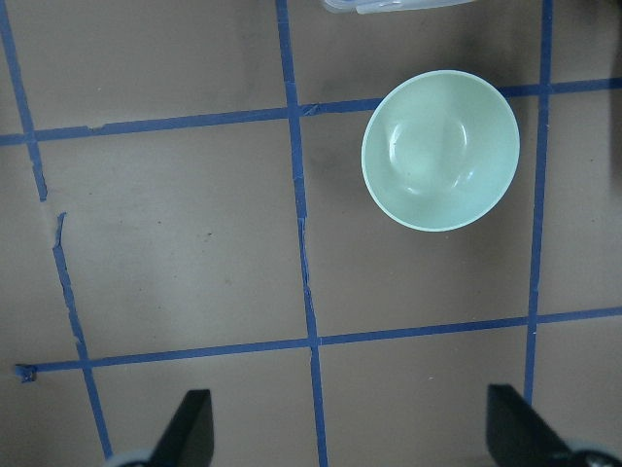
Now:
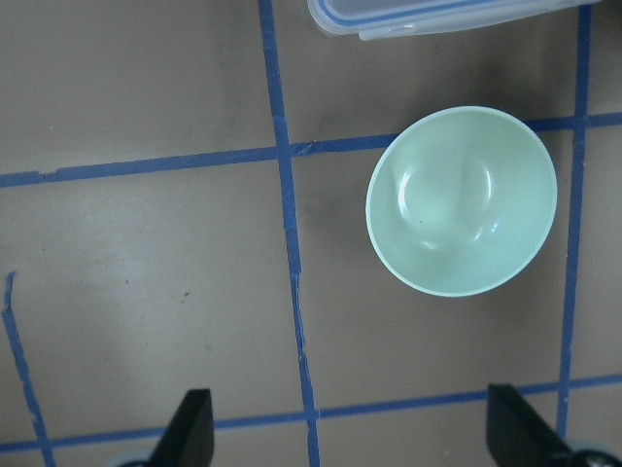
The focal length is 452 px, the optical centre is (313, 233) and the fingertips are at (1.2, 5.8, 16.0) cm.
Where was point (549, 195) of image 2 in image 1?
[513, 147]
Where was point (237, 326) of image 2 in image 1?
[252, 263]
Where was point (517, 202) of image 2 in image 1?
[488, 154]
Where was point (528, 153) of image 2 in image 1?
[496, 111]
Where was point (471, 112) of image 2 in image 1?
[448, 75]
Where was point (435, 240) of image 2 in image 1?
[421, 188]
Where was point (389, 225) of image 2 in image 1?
[382, 175]
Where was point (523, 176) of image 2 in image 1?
[492, 132]
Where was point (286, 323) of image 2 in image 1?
[293, 261]
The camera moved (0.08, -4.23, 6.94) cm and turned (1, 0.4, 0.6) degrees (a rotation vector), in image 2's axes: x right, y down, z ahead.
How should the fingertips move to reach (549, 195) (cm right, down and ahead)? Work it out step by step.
In image 1: (513, 147)
Lens distortion: small
Corrected for the turn = (513, 147) rotated by (-1, -0.4, -0.6) degrees = (508, 153)
Disparity in y = 153 − 195 = -42 px
Pixels from centre = 153 − 233 = -80 px
Depth = (focal length × move down − pixels from centre × move ahead) / disparity = (452 × (-4.23) − (-80) × 6.94) / (-42) = (-1911.96 − (-555.2)) / (-42) = -1356.76 / (-42) = 32.3 cm
Right of the camera = (x − centre x) × depth / focal length = (549 − 313) × 32.3 / 452 = 16.9 cm
Down from the camera = (y − centre y) × depth / focal length = (195 − 233) × 32.3 / 452 = -2.7 cm
Offset = (right, down, depth) − fingertips = (16.9, -2.7, 32.3) − (1.2, 5.8, 16.0) = (15.7, -8.5, 16.3) cm
Between the fingers? no
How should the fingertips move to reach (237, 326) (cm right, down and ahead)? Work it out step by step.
In image 1: (252, 263)
Lens distortion: small
Corrected for the turn = (252, 263) rotated by (-1, -0.4, -0.6) degrees = (249, 272)
Disparity in y = 272 − 326 = -54 px
Pixels from centre = 272 − 233 = 39 px
Depth = (focal length × move down − pixels from centre × move ahead) / disparity = (452 × (-4.23) − 39 × 6.94) / (-54) = (-1911.96 − 270.66) / (-54) = -2182.62 / (-54) = 40.4 cm
Right of the camera = (x − centre x) × depth / focal length = (237 − 313) × 40.4 / 452 = -6.8 cm
Down from the camera = (y − centre y) × depth / focal length = (326 − 233) × 40.4 / 452 = 8.3 cm
Offset = (right, down, depth) − fingertips = (-6.8, 8.3, 40.4) − (1.2, 5.8, 16.0) = (-8.0, 2.5, 24.4) cm
Between the fingers? no
